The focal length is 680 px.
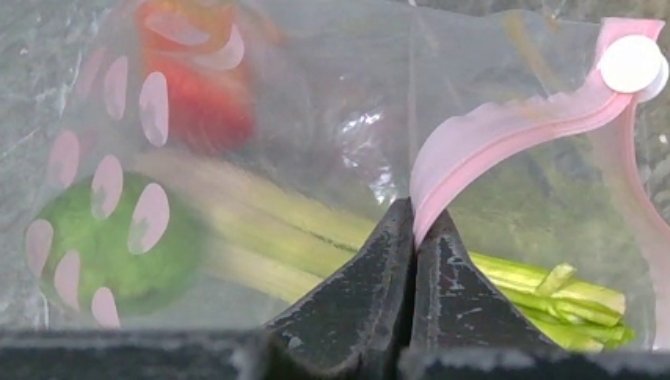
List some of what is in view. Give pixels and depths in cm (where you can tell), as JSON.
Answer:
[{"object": "pink zipper", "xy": [512, 126]}, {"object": "bag", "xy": [324, 79], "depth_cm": 43.3}]

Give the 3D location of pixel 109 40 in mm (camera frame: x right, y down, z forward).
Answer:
(-140, -95, 450)

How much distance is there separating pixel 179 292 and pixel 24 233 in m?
0.128

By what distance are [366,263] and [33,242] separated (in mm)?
368

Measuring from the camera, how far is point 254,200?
15.49 inches

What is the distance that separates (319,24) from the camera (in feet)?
1.449

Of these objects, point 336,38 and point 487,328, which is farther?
point 336,38

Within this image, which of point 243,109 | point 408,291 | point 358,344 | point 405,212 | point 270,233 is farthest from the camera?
point 243,109

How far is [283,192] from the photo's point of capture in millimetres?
404

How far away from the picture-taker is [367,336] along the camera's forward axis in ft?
0.263

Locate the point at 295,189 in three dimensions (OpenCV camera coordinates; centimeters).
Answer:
(-2.1, -0.1, 41.0)

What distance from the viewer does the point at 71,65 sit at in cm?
45.9

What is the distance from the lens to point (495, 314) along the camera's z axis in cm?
8.5

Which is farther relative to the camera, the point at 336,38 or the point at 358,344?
the point at 336,38

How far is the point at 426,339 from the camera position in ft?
0.263

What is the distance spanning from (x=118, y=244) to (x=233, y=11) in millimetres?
163

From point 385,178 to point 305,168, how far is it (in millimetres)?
49

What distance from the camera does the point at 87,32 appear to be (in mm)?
462
